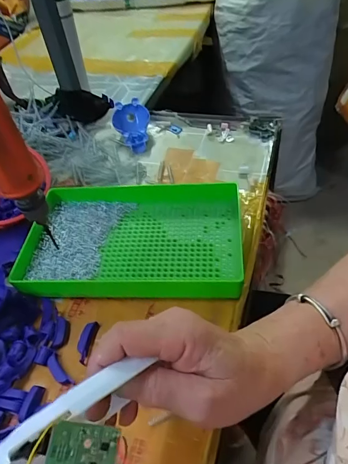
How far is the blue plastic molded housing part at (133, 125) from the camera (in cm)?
59.0
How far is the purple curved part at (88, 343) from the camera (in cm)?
36.1
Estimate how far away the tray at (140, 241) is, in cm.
42.5
